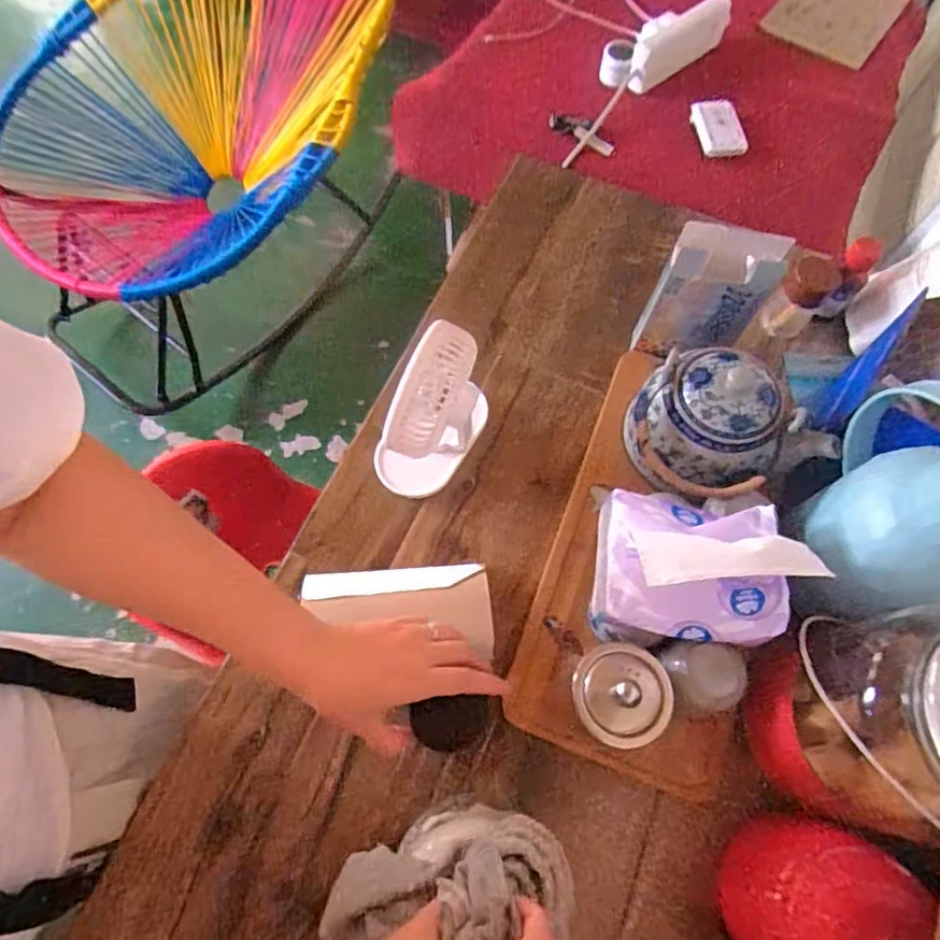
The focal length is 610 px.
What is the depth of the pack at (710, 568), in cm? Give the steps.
Endpoints: (595, 551), (833, 576)
True size ≈ 18.2 cm
Size in the image = √((833 - 595)² + (576 - 551)²) = 239 px
Distance = focal length · true size / size in the image = 610 · 18.2 / 239 = 46.5 cm
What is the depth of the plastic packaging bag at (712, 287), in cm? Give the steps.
Endpoints: (630, 348), (794, 240)
True size ≈ 19.3 cm
Size in the image = √((794 - 630)² + (348 - 240)²) = 196 px
Distance = focal length · true size / size in the image = 610 · 19.3 / 196 = 60.1 cm
